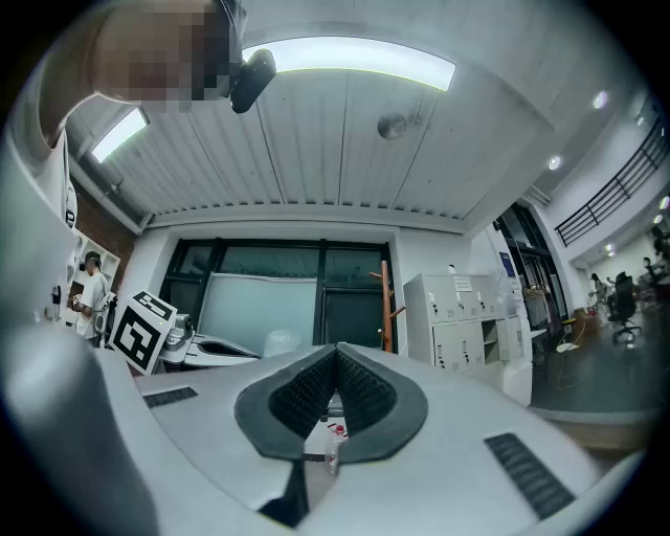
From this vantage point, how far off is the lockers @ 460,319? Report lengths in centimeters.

113.3 cm

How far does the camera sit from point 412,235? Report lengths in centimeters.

203.1 cm

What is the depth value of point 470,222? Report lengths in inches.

75.4 in

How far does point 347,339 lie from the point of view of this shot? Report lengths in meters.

1.866 m

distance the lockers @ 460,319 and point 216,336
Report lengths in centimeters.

272.0 cm

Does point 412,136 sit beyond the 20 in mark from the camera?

yes

